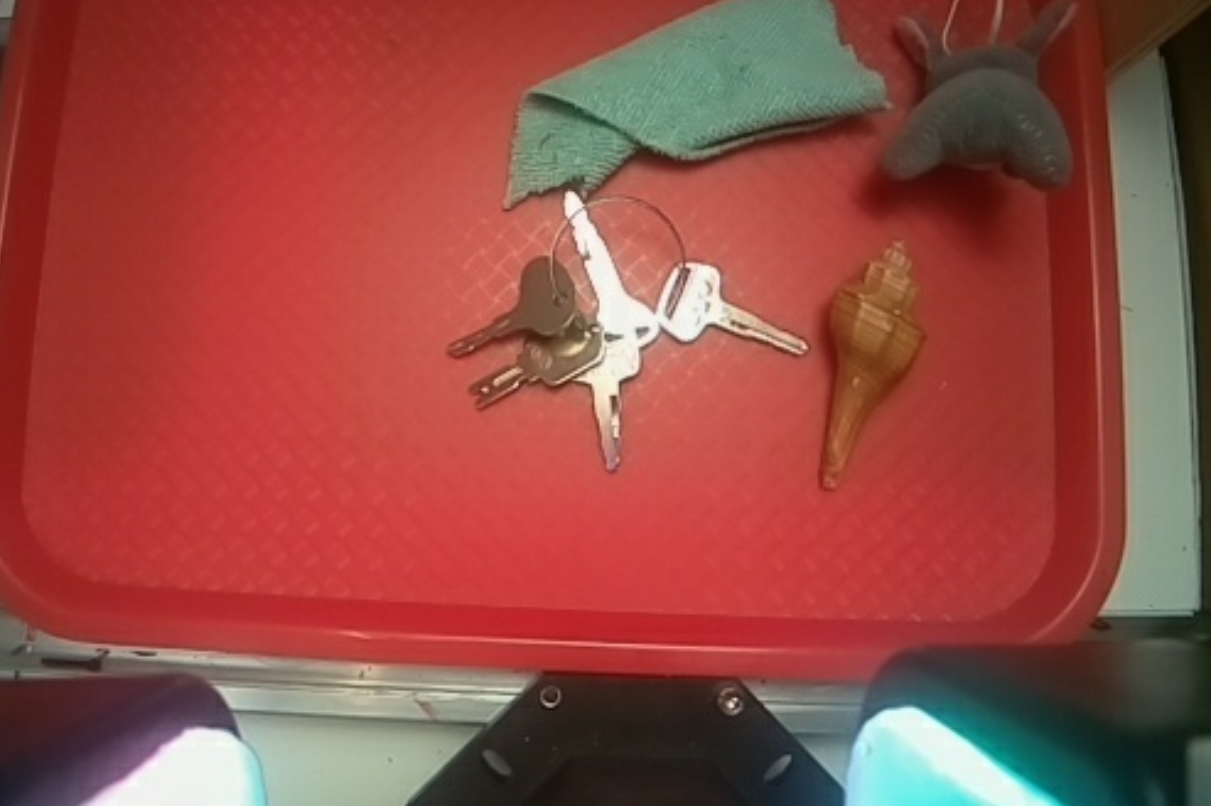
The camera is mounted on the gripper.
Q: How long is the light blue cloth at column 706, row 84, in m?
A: 0.125m
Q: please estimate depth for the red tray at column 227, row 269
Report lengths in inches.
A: 11.6in
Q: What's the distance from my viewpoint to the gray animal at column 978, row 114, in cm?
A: 25.8cm
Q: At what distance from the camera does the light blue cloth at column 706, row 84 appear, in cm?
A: 29.3cm
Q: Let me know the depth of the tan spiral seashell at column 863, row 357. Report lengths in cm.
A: 27.6cm
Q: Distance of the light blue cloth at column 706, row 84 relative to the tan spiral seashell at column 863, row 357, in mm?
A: 114mm
